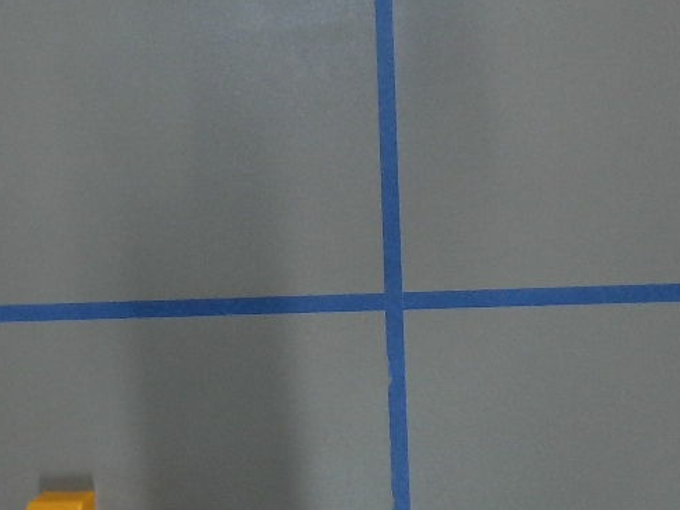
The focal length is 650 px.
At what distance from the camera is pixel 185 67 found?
14.57 inches

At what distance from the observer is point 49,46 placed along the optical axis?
371 mm

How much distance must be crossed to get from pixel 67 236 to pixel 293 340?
5.73 inches

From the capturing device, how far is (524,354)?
36.6 centimetres

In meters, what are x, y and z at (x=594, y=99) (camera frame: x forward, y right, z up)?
(0.368, 0.142, 0.087)

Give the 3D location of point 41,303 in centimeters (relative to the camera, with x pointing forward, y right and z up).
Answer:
(36.8, -17.5, -2.9)

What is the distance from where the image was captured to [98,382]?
367 millimetres

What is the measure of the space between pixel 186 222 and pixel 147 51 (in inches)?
4.09

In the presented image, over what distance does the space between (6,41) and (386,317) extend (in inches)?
10.92

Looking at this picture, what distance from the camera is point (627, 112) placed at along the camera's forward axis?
1.207 ft

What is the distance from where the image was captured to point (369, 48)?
1.212 ft

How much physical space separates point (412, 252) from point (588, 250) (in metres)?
0.096

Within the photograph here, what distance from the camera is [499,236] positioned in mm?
367

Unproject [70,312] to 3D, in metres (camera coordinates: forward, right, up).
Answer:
(0.368, -0.157, -0.033)

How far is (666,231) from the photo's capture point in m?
0.367

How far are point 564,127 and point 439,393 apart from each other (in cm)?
16.4

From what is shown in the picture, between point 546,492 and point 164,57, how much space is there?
327 mm

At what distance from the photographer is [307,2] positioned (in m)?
0.370
